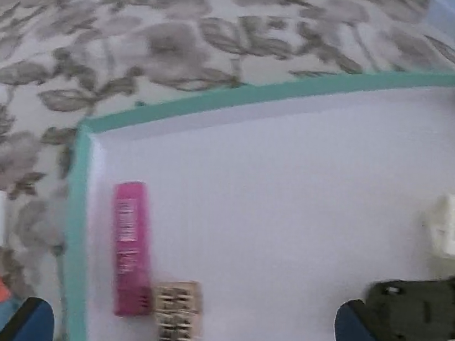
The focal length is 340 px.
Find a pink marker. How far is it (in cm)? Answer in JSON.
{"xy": [131, 201], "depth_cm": 20.4}
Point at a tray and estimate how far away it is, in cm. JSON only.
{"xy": [291, 196], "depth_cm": 20.0}
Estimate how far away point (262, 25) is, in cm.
25.6
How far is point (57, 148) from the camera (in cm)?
25.1
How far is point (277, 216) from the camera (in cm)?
19.7
